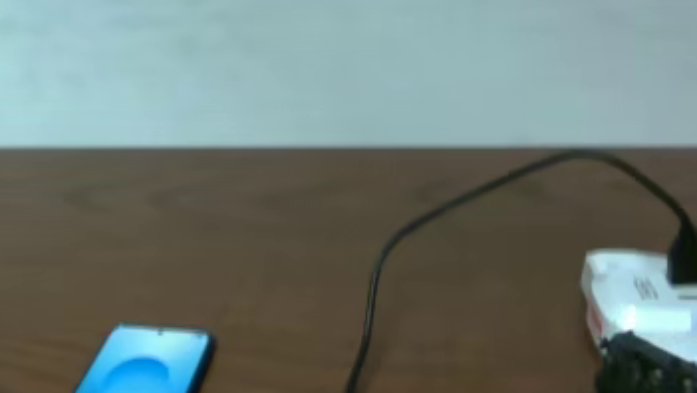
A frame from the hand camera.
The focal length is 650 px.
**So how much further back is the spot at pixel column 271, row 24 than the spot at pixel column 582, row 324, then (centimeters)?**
17.2

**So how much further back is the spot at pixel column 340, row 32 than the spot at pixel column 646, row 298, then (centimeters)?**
23.7

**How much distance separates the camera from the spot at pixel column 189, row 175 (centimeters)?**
63.3

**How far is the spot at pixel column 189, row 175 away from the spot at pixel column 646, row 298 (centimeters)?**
41.5

